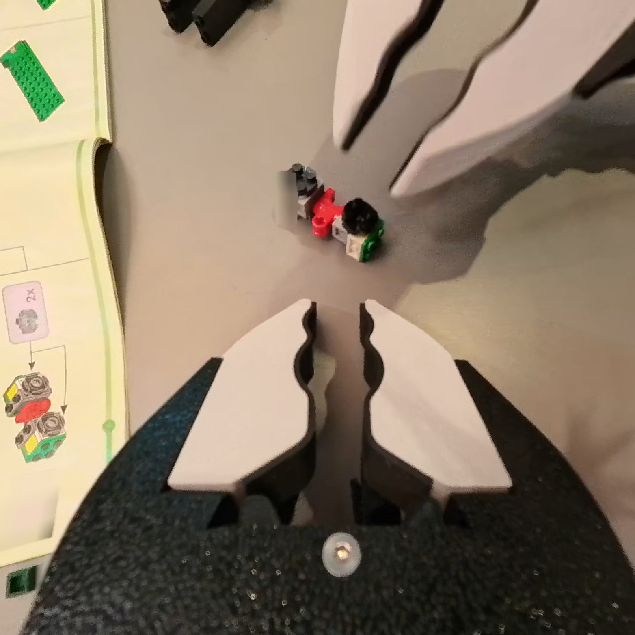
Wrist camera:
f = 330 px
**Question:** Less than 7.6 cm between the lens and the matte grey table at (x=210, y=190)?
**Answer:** no

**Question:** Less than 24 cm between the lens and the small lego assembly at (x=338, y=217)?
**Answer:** yes

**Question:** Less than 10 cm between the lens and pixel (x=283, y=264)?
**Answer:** no

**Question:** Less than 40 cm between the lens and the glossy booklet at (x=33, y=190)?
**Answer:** yes

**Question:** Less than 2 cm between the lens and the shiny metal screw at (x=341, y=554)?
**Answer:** no

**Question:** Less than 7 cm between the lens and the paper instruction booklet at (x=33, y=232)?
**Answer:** no

